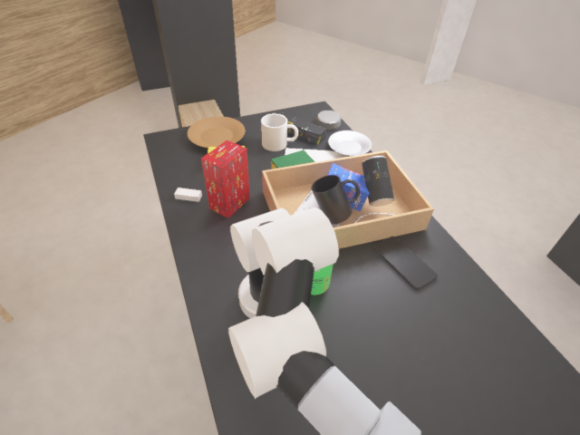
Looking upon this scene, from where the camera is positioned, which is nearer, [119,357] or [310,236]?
[310,236]

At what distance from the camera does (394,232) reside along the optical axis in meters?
0.988

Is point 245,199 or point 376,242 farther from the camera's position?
point 245,199

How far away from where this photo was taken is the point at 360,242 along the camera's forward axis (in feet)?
3.197

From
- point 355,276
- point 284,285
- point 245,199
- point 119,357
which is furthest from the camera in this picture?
point 119,357

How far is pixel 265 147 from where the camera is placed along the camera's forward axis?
1.254m

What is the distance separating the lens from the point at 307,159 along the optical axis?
116.2 centimetres

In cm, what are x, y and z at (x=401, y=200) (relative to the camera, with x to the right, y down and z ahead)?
(31.8, -4.8, 109.5)

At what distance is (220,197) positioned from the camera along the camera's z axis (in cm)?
99.0

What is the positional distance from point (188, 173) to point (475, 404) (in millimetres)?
921

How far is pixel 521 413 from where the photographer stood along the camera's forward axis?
0.701 meters

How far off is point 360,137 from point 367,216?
1.200 feet

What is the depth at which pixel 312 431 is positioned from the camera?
671 millimetres

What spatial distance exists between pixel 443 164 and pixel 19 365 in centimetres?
254.4

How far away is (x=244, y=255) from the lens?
68.4 cm

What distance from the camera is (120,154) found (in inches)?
101.20

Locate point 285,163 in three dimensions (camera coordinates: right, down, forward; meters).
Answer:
(-0.015, -0.160, 1.146)

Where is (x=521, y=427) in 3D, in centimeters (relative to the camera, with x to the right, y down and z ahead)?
(41.1, 37.3, 68.5)

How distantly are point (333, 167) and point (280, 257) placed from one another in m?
0.572

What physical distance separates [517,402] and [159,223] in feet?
6.073

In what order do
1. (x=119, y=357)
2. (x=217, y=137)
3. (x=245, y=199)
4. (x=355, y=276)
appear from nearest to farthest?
(x=355, y=276)
(x=245, y=199)
(x=217, y=137)
(x=119, y=357)

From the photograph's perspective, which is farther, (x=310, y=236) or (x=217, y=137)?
(x=217, y=137)

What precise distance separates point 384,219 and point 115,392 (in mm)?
1258
